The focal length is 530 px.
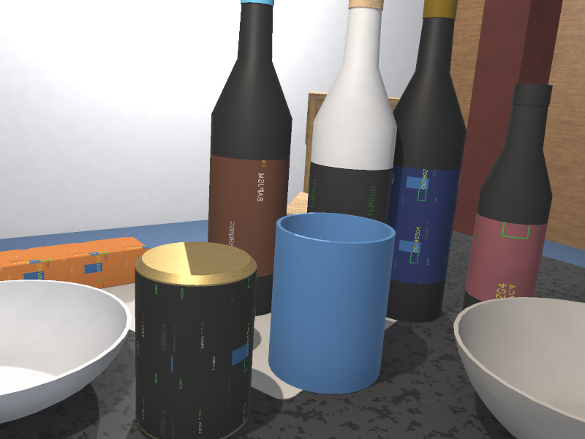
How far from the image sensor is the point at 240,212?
484 millimetres

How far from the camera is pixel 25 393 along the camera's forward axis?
11.62 inches

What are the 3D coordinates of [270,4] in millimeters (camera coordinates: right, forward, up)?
(-20, 469, 189)

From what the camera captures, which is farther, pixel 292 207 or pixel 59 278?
pixel 292 207

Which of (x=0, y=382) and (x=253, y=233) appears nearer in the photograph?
(x=0, y=382)

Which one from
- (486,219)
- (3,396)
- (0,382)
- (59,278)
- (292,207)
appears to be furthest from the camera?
(292,207)

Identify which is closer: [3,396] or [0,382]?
[3,396]

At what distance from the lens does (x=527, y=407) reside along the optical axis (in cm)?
28.8

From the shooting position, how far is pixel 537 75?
5.245 feet

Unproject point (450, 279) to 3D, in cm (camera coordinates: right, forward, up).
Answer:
(19.5, 65.6, -7.3)

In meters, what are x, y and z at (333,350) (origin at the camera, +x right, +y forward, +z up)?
(0.029, 0.380, -0.093)

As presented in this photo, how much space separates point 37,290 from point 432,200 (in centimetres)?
35.4

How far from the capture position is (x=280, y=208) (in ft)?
1.643

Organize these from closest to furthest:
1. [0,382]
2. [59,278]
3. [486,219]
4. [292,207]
[0,382] → [486,219] → [59,278] → [292,207]

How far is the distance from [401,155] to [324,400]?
233 mm

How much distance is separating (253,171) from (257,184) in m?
0.012

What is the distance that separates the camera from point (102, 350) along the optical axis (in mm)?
396

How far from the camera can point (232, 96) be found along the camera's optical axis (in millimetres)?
472

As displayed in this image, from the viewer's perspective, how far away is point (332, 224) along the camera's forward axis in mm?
447

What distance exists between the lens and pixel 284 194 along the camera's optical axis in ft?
1.654

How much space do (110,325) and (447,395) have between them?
26.2 cm

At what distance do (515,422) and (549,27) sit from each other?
158.0 cm

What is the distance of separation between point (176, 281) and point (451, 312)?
0.352 meters
